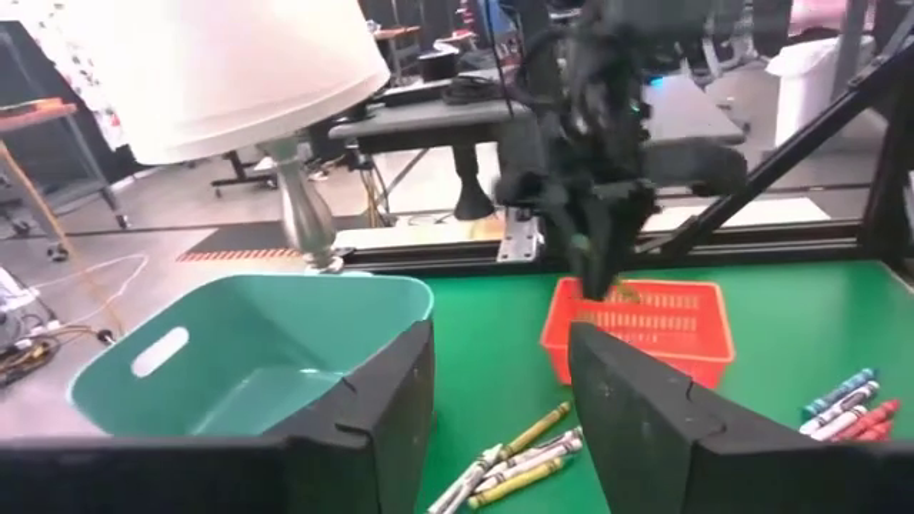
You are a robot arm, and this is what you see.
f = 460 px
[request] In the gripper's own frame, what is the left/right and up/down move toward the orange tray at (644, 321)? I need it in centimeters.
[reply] right 17.7cm / down 16.5cm
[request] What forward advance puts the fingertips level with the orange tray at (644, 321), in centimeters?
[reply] 32.9cm
